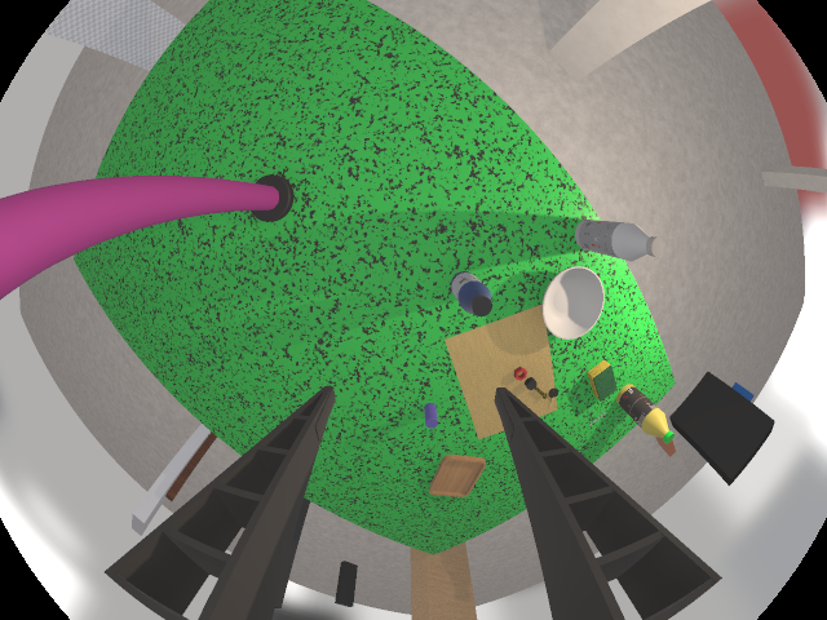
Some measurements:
Q: How far is the bottle seen at (472, 293) from me, looking through this camera? (Unit: mm)
A: around 417 millimetres
Q: How far is the bottle seen at (617, 239) from me, looking through this camera? (Unit: mm)
A: around 374 millimetres
Q: How far is the spot at pixel (455, 339) from me, looking through this camera? (Unit: mm)
A: around 566 millimetres
Q: How far is the spot at pixel (402, 244) from me, looking through this camera? (Unit: mm)
A: around 509 millimetres
Q: How far is the spot at pixel (354, 299) from me, looking through this camera? (Unit: mm)
A: around 538 millimetres
Q: Is the bottle seen at (617, 239) sitting left or right of the fingertips?
A: right
